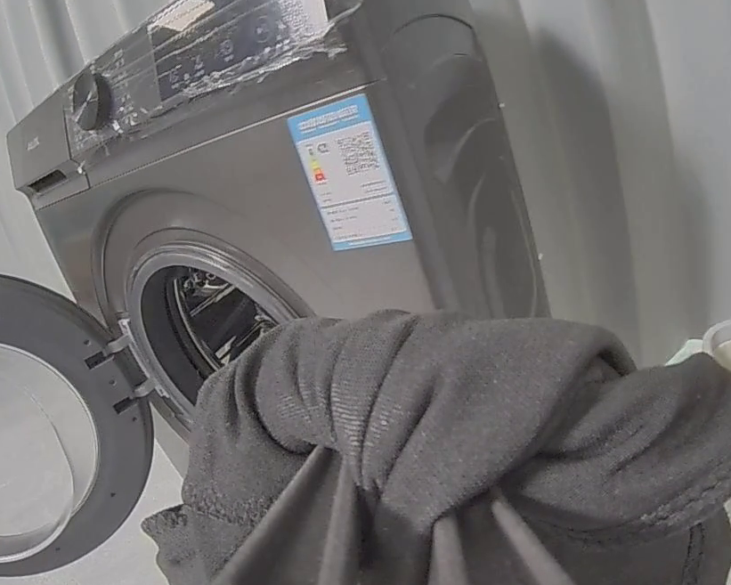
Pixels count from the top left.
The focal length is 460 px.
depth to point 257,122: 342 millimetres
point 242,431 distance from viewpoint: 97 millimetres
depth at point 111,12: 980 millimetres
